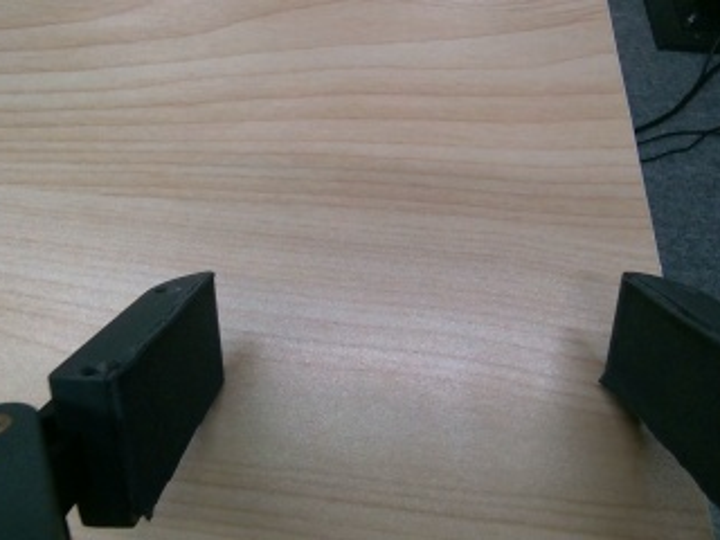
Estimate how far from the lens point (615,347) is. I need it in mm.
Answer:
90
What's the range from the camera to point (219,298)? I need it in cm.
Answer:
11.3
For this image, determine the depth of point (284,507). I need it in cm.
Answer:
9.1
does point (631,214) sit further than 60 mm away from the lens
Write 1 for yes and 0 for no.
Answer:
1
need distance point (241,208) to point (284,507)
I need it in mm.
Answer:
70
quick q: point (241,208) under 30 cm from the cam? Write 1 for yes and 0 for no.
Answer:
1
